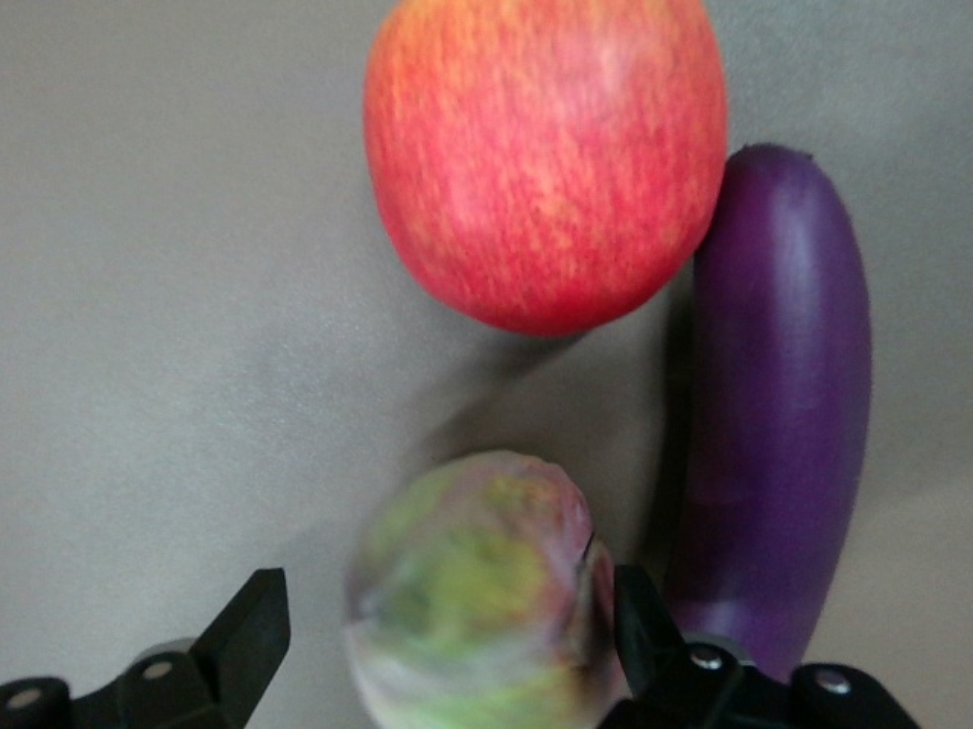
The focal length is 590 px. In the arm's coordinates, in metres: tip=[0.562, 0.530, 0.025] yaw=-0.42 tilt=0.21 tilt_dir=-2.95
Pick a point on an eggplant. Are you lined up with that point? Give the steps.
Eggplant: pixel (782, 330)
Where the gripper would land: (451, 580)
Error right in the picture ≈ 0.076 m
Error up in the picture ≈ 0.075 m
Picture right, in the arm's axes = (cos(yaw), sin(yaw)) = (cos(-0.42), sin(-0.42)) = (0.913, -0.408)
Picture up, in the arm's axes = (-sin(yaw), cos(yaw)) = (0.408, 0.913)
Move = error right × picture right + error up × picture up = 0.076 × (0.913, -0.408) + 0.075 × (0.408, 0.913) = (0.100, 0.037) m
Target = tip + move = (0.562, 0.530) + (0.100, 0.037) = (0.662, 0.567) m
Length of the move = √(0.100² + 0.037²) = 0.107 m
Lined up (within 0.02 m)? 0.107 ≥ 0.02, so no
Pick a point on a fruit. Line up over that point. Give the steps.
Fruit: pixel (545, 135)
Where the gripper would land: (451, 580)
Error right in the picture ≈ 0.029 m
Error up in the picture ≈ 0.110 m
Picture right, in the arm's axes = (cos(yaw), sin(yaw)) = (cos(-0.42), sin(-0.42)) = (0.913, -0.408)
Picture up, in the arm's axes = (-sin(yaw), cos(yaw)) = (0.408, 0.913)
Move = error right × picture right + error up × picture up = 0.029 × (0.913, -0.408) + 0.110 × (0.408, 0.913) = (0.071, 0.089) m
Target = tip + move = (0.562, 0.530) + (0.071, 0.089) = (0.633, 0.619) m
Length of the move = √(0.071² + 0.089²) = 0.114 m
Already lined up (within 0.02 m)? 0.114 ≥ 0.02, so no
